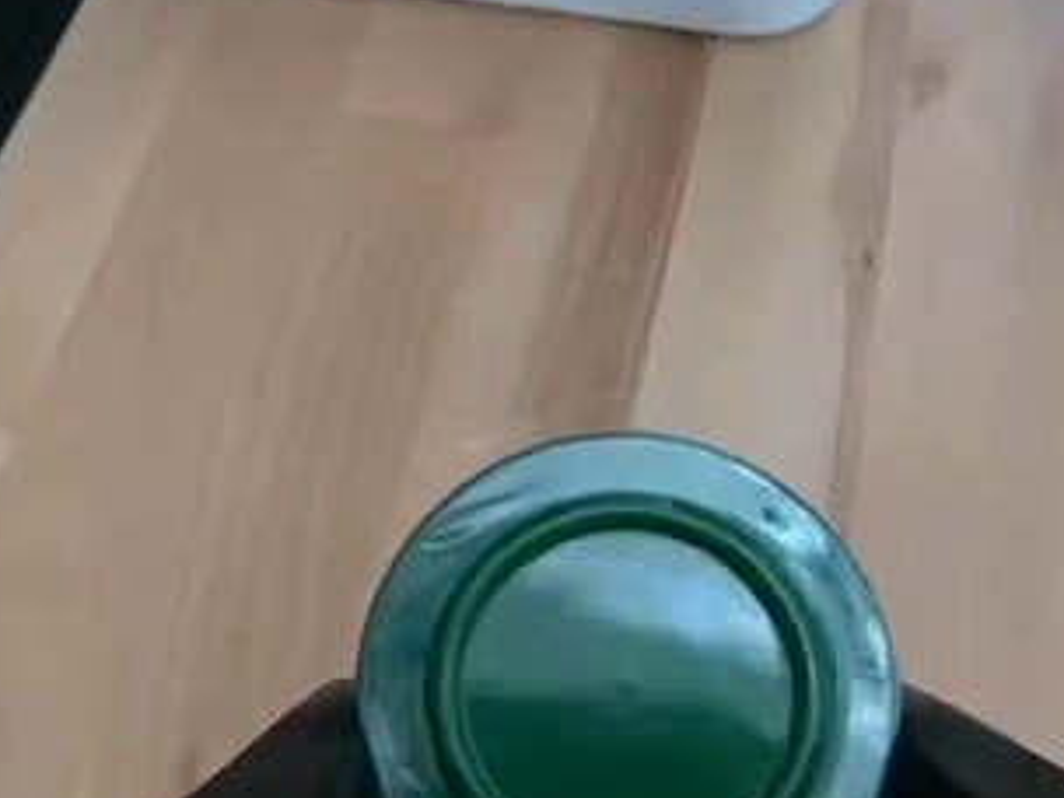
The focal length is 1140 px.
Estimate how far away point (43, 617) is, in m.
0.241
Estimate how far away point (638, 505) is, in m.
0.089
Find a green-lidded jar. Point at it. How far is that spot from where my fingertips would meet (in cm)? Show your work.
Where the fingertips would meet: pixel (620, 724), depth ≈ 10.9 cm
Green-lidded jar: pixel (624, 666), depth ≈ 8.7 cm
Ahead = object depth - fingertip depth = 8.7 - 10.9 = -2.2 cm
Right of the fingertips ≈ -0.2 cm
Down from the fingertips ≈ -0.8 cm
Total distance = √(ahead² + right² + down²) = √((-2.2)² + (-0.2)² + (-0.8)²) = 2.3 cm
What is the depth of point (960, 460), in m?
0.232
